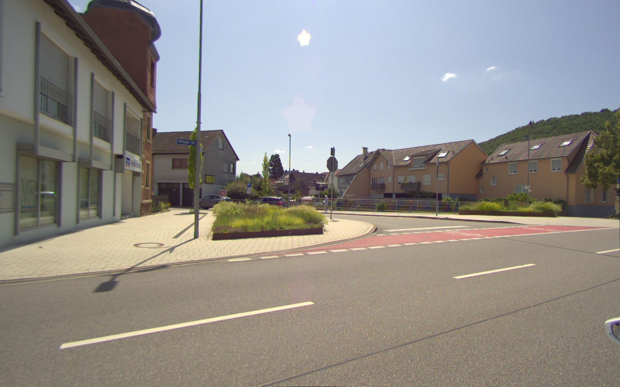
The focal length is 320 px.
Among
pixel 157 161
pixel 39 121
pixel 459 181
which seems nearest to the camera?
pixel 39 121

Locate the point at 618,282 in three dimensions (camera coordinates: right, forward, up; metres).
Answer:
(5.55, 5.77, -1.50)

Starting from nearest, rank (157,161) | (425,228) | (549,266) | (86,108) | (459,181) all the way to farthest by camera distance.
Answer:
(549,266) → (86,108) → (425,228) → (157,161) → (459,181)

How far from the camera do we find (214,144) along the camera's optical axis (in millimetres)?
41283

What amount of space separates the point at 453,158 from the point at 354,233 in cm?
3983

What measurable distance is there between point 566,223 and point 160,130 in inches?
1810

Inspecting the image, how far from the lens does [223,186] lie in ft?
132

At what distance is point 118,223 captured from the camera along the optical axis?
515 inches

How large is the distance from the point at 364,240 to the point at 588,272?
5590 millimetres

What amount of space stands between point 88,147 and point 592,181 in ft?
157

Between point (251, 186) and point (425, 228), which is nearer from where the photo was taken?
point (425, 228)

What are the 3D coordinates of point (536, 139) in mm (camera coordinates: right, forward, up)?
(30049, 42611, 7282)

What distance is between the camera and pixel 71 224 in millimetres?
10989

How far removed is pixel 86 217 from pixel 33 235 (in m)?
3.57

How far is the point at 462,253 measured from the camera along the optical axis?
8.21 m

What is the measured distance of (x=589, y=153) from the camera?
30849mm

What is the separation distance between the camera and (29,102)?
7861 millimetres

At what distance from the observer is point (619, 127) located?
32214mm

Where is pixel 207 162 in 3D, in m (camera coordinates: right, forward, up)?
(-13.11, 39.90, 4.03)

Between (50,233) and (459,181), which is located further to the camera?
(459,181)

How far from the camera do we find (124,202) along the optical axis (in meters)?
17.8

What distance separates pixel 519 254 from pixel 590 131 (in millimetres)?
40421

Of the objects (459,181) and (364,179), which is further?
(364,179)
